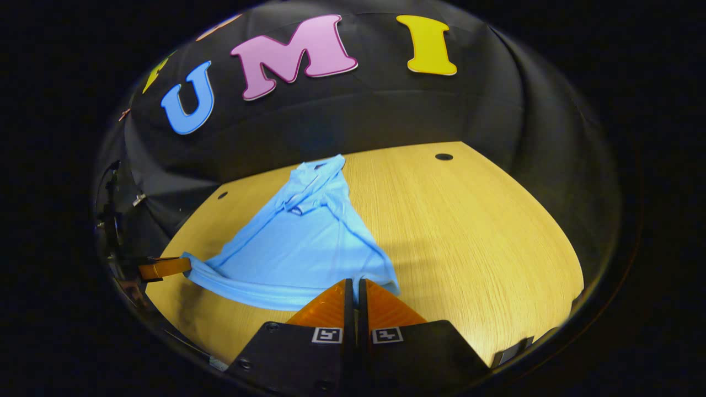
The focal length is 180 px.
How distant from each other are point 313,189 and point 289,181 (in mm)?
137

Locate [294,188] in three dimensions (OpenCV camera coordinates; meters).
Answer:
(-0.147, -0.042, 0.423)

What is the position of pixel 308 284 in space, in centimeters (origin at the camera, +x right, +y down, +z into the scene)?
(-6.3, 12.7, 21.3)

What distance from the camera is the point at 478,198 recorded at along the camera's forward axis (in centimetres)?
27.0

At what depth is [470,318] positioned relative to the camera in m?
0.120

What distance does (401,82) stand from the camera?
38.6 centimetres

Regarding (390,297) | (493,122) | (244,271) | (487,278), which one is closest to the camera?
(390,297)

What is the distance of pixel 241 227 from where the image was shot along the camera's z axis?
36.0cm

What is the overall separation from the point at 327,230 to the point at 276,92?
47.3cm

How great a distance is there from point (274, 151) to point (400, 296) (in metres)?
0.618

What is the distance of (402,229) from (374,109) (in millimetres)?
415

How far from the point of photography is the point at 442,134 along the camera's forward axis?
51.0cm

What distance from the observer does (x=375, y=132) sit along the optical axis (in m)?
0.520

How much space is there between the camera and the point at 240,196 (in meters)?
0.524

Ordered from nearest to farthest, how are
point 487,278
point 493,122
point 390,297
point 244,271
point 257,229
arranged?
1. point 390,297
2. point 487,278
3. point 244,271
4. point 257,229
5. point 493,122

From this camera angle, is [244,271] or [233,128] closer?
[244,271]

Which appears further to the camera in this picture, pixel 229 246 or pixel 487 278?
pixel 229 246

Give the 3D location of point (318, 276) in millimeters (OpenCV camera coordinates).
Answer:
(-49, 115, 222)

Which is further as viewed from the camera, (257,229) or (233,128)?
(233,128)

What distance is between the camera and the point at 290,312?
17.2 cm

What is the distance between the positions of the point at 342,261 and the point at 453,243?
0.159 metres

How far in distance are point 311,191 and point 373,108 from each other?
335mm

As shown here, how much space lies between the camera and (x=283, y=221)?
34.0 centimetres
